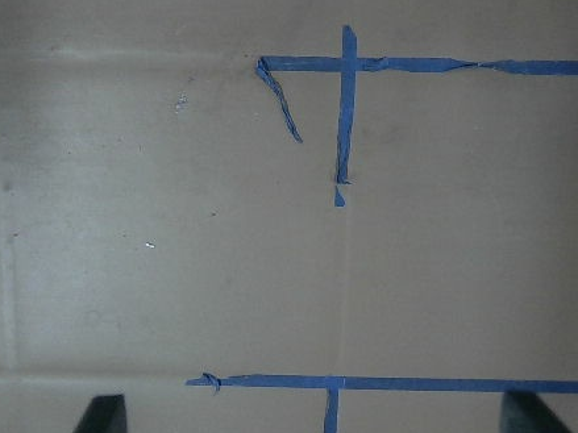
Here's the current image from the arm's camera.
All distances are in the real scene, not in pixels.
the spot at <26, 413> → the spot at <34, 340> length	6.3 cm
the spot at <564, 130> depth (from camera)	44.2 cm
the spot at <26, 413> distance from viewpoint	47.9 cm
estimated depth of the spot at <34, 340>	46.5 cm
